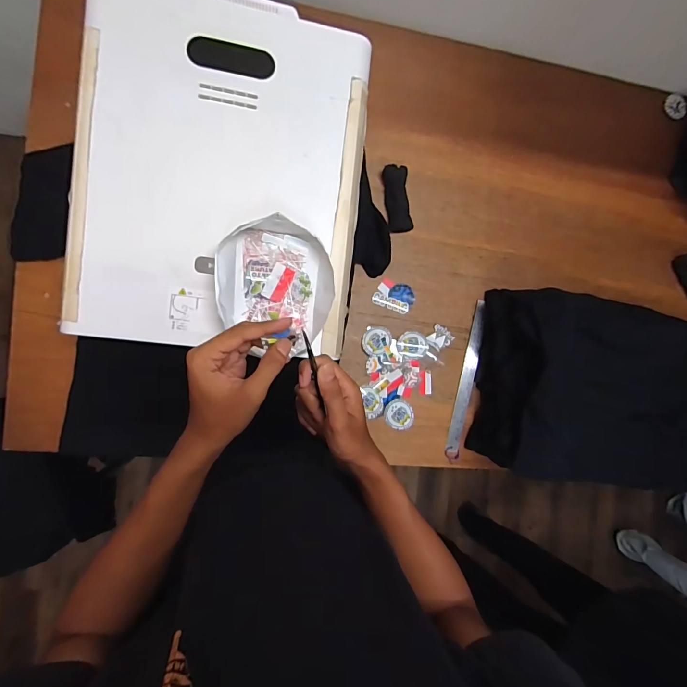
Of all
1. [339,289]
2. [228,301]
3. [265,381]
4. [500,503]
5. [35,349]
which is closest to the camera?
[265,381]

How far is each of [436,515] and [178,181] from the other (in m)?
1.60

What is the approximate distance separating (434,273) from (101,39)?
0.64 metres

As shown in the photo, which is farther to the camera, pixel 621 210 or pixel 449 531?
pixel 449 531

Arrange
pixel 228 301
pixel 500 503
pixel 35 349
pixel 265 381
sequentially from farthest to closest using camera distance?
pixel 500 503 > pixel 35 349 > pixel 228 301 > pixel 265 381

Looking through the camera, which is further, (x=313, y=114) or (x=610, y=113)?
(x=610, y=113)

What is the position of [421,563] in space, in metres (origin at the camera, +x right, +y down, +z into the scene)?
(0.091, 0.259, 0.414)

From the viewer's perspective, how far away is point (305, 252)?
570 millimetres

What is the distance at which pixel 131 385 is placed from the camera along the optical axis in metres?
0.65

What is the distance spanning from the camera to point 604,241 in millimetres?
840

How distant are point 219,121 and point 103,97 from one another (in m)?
0.16

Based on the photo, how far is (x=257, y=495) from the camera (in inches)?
20.61

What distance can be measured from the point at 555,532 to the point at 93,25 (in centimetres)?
218.6

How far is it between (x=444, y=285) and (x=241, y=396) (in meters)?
0.57

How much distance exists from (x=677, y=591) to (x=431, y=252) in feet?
5.92

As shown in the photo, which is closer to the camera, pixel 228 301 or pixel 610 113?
pixel 228 301

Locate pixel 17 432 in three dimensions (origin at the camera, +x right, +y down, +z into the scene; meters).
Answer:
(-0.574, 0.160, 0.641)

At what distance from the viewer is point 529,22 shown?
946 mm

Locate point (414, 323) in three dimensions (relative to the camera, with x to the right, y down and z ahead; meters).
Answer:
(0.149, -0.037, 0.775)

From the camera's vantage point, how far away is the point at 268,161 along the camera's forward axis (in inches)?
22.71

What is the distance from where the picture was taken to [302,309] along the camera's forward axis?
568 millimetres

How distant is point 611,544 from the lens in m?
1.69

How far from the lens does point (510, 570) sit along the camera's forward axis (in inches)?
56.60
